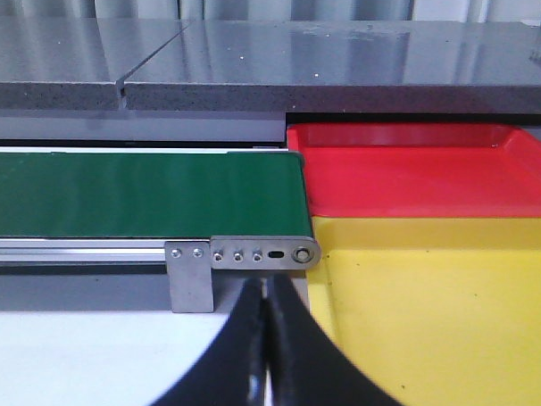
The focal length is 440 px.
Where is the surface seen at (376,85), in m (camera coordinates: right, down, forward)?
(0.139, -0.155, 0.577)

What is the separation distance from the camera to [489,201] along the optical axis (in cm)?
50.2

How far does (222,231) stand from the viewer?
12.91 inches

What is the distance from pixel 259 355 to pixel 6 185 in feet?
1.285

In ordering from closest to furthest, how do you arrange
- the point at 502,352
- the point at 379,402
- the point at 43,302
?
the point at 379,402 → the point at 502,352 → the point at 43,302

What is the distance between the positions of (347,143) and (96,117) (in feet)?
1.174

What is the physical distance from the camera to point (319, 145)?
629 millimetres

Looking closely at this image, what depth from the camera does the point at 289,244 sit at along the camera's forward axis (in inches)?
12.65

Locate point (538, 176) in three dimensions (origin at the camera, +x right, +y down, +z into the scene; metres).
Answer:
(0.327, -0.033, 0.545)

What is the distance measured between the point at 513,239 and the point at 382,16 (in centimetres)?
90.1

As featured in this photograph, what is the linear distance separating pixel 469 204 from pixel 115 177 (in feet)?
1.232

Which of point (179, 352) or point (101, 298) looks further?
point (101, 298)

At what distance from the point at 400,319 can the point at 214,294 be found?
148 millimetres

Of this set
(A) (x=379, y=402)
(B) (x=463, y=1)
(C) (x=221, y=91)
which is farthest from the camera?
(B) (x=463, y=1)

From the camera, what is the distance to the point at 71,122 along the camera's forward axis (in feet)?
2.049

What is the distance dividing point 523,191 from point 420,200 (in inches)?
5.10

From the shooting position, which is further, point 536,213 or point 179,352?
point 536,213

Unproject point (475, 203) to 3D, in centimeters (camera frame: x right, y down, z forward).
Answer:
(22.7, 0.1, 49.5)

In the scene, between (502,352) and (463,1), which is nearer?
(502,352)

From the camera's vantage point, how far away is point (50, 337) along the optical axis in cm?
32.9

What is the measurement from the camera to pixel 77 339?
32.8 cm

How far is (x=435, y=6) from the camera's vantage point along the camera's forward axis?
112.2 cm

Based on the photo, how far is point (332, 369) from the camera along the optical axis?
0.073m
